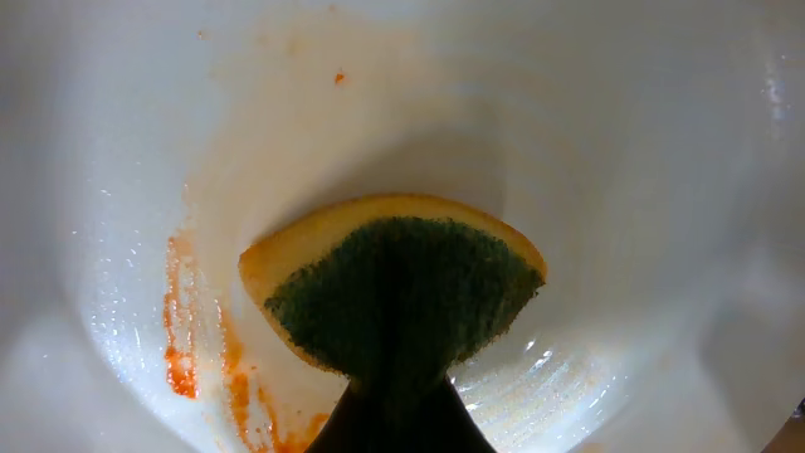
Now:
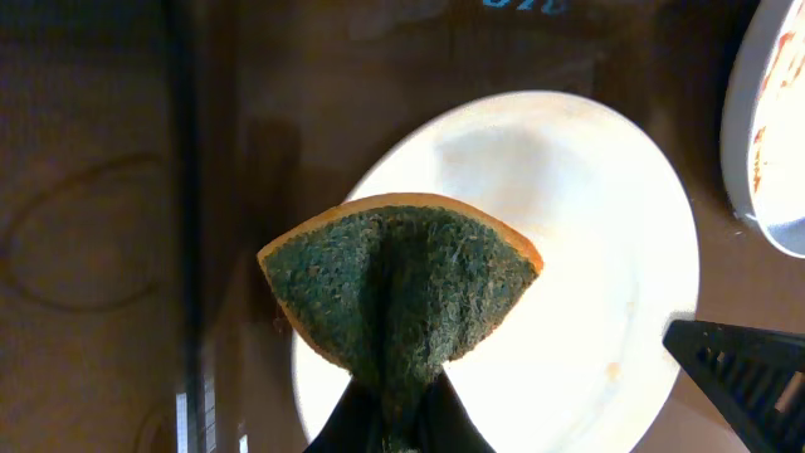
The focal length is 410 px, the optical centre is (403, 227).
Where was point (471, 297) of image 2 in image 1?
moved
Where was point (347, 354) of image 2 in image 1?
moved
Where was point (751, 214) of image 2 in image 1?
out of view
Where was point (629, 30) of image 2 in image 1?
out of view
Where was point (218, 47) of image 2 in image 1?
out of view
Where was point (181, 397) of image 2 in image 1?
out of view
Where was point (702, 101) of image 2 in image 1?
out of view
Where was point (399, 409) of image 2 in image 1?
on the gripper
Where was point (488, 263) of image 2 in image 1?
moved
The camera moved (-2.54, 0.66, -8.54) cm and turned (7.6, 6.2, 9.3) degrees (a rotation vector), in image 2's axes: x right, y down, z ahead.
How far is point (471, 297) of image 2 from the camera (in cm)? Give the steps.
Match in image 1: it moved, so can't triangulate
Estimated depth: about 7.7 cm
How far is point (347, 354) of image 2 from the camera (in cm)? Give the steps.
Match in image 1: it moved, so can't triangulate
Estimated depth: about 7.6 cm
